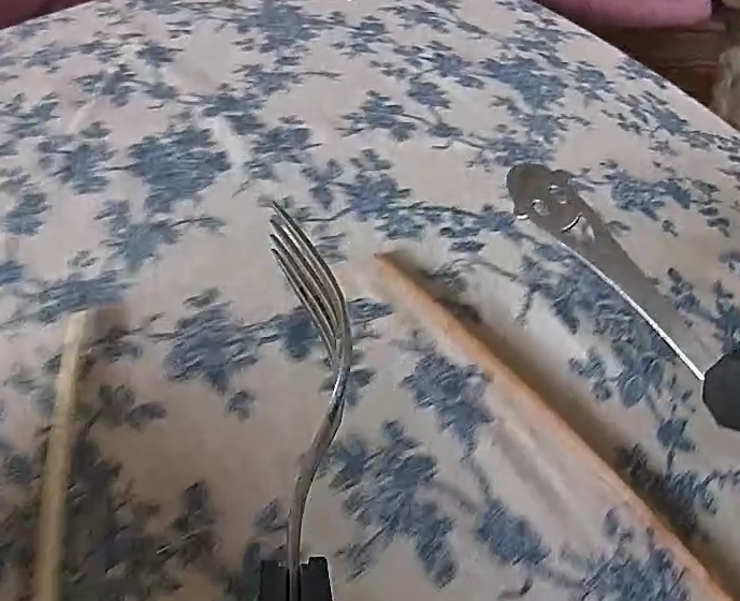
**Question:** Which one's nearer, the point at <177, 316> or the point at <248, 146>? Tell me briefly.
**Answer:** The point at <177, 316>, I think.

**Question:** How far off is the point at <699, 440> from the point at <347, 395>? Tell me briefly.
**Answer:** ~0.135m

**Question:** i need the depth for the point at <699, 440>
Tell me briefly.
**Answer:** Its depth is about 0.224m.

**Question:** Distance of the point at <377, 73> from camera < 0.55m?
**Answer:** Yep.

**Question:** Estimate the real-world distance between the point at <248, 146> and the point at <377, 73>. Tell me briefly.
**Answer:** ~0.112m

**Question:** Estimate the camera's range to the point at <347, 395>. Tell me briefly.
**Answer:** Roughly 0.225m.

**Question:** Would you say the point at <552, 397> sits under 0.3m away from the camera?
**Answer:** Yep.

